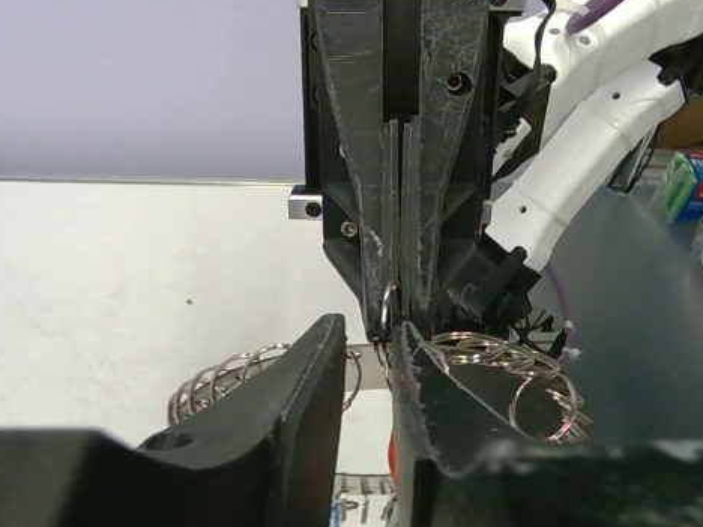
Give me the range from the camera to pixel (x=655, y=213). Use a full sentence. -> From the viewpoint of this photo, pixel (x=655, y=213) is 77.8 centimeters away.
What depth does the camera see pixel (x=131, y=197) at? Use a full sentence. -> Pixel (x=131, y=197) lies at roughly 76.2 centimeters from the camera.
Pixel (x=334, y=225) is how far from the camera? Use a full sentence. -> Measured from the camera, pixel (x=334, y=225) is 20.8 centimeters away.
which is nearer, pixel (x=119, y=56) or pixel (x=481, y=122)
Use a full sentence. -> In the comparison between pixel (x=119, y=56) and pixel (x=481, y=122), the closer to the camera is pixel (x=481, y=122).
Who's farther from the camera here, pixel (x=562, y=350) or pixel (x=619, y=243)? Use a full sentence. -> Of the two, pixel (x=562, y=350) and pixel (x=619, y=243), the farther is pixel (x=619, y=243).
